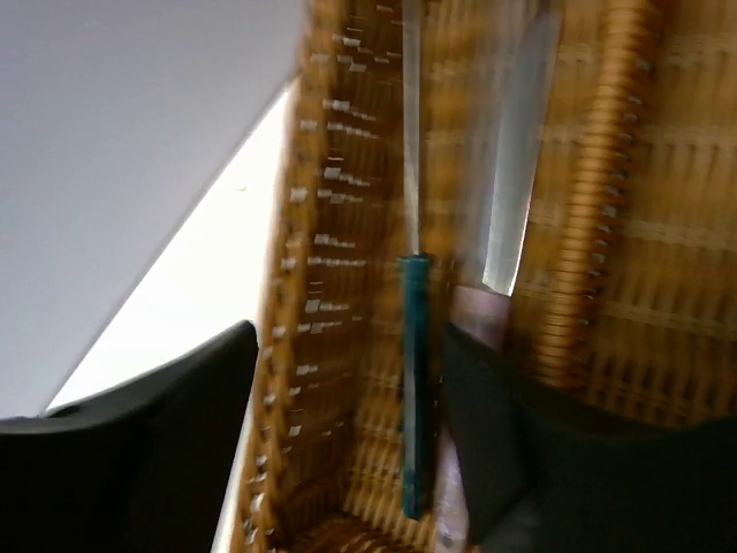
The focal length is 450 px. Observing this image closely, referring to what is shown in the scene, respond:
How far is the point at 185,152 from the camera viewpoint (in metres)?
0.259

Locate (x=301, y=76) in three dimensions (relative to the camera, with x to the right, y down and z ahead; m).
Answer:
(-0.025, -0.077, 0.168)

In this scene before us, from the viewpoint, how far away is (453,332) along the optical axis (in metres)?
0.138

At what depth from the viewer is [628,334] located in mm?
154

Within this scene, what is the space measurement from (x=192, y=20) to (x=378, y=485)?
0.746 ft

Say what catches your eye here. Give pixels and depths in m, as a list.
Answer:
- teal-handled utensil (413, 381): 0.180 m
- tray (334, 230): 0.181 m
- knife (518, 173): 0.172 m

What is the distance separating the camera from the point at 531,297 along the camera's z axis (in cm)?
17.1

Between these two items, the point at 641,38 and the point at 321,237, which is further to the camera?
the point at 321,237

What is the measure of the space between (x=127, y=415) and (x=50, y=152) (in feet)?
0.667

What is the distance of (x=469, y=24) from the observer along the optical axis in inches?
7.09

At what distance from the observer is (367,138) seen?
18.6 cm

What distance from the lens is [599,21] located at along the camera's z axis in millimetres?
156

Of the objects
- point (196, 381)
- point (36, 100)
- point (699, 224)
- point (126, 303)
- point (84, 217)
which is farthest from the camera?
point (126, 303)

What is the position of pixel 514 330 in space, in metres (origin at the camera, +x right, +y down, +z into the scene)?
(0.056, 0.018, 0.175)

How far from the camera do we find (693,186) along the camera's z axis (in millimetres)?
143

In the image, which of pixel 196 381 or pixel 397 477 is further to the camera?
pixel 397 477

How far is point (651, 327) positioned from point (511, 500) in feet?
0.335

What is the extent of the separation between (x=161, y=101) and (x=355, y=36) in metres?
0.113
